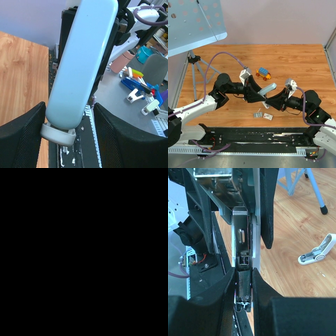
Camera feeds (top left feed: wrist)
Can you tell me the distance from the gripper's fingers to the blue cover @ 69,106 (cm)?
About 4.0 centimeters straight-line.
